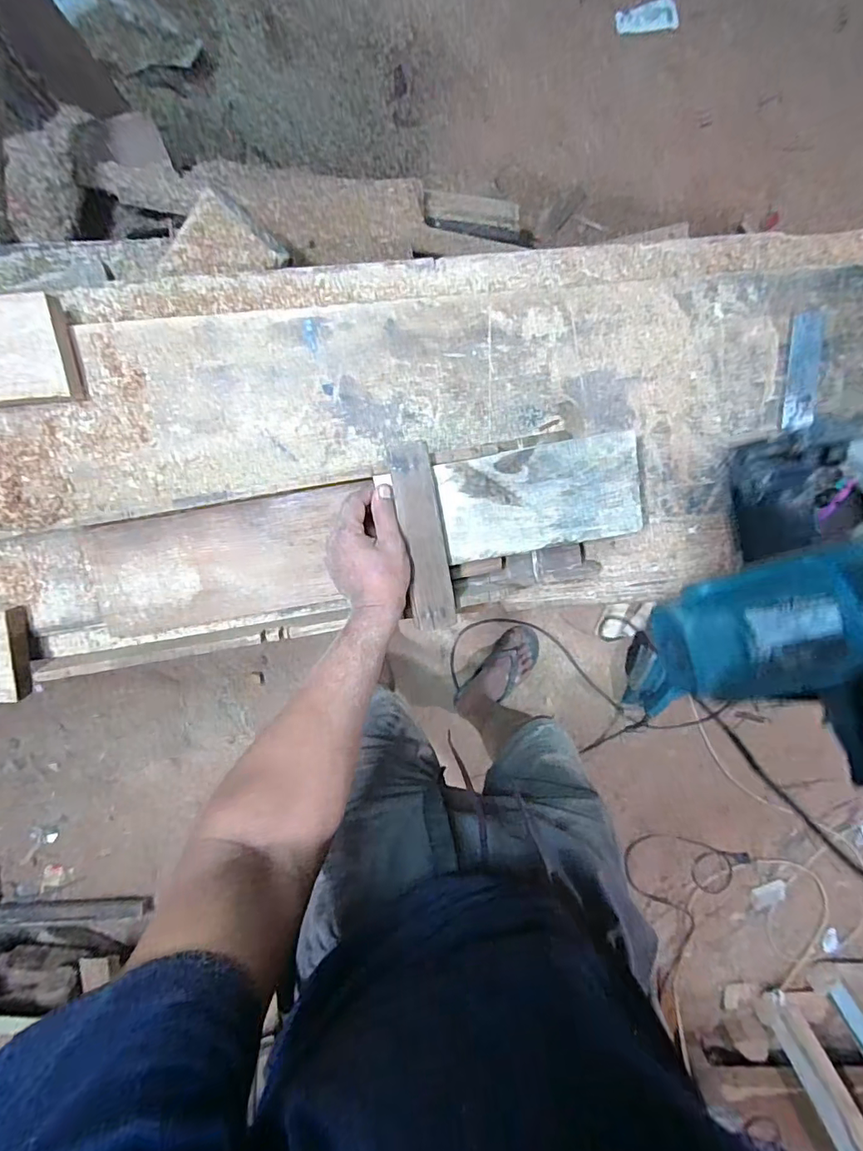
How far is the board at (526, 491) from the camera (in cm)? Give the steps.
Endpoints: (442, 515), (640, 480)
Actual size ≈ 20.8 cm
Apparent size = sqrt((640 - 442)^2 + (515 - 480)^2) = 201 px
Focal length ≈ 520 px
Depth = focal length * actual size / apparent size = 520 * 20.8 / 201 = 53.8 cm
